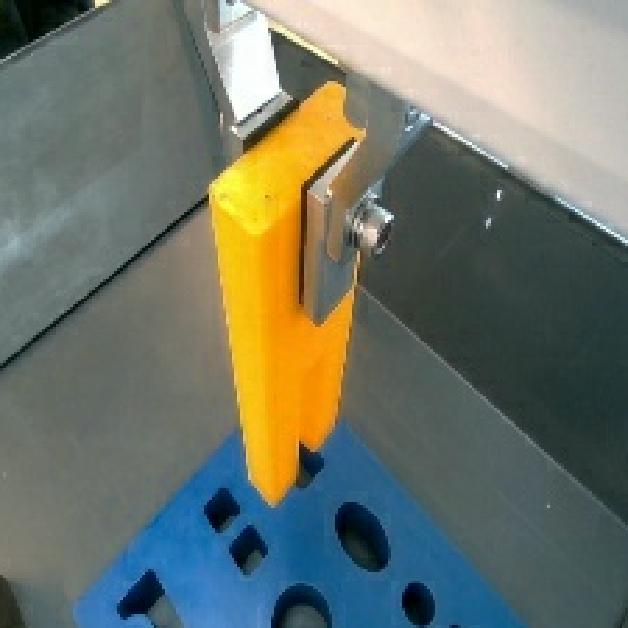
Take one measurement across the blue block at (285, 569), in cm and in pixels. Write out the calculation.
Actual size ≈ 26.9 cm
Edges: (107, 569), (473, 569)
Size in pixels = 473 - 107 = 366 px
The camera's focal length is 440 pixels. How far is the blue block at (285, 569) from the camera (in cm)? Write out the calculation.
Distance = focal length × actual size / size in pixels = 440 × 26.9 / 366 = 32.3 cm
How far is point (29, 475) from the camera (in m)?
0.422
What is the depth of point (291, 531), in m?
0.331
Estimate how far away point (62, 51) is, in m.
0.502
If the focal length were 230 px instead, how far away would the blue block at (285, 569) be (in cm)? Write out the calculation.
Distance = focal length × actual size / size in pixels = 230 × 26.9 / 366 = 16.9 cm
